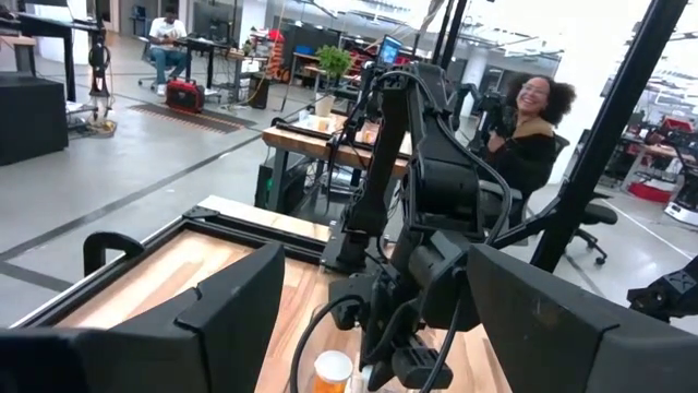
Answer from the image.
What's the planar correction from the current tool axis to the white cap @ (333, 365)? left by 0.033 metres, down by 0.278 metres
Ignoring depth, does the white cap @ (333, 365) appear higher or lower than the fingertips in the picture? lower
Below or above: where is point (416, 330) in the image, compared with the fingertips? below
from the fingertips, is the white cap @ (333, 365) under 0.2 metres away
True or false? false
